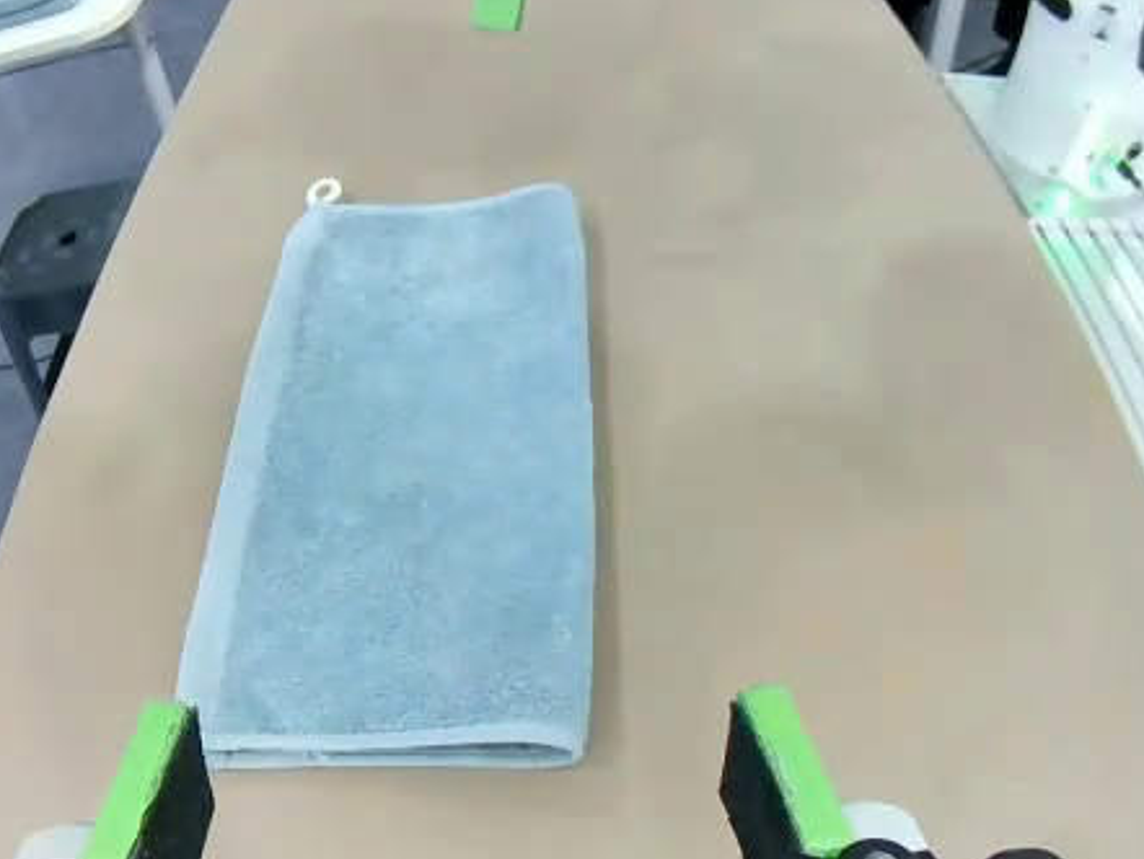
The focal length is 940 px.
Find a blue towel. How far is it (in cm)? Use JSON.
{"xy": [397, 586], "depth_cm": 40.9}
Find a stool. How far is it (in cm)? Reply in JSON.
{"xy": [45, 270], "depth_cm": 134.2}
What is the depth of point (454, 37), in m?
0.706
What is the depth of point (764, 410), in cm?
45.0
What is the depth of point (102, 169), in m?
2.266
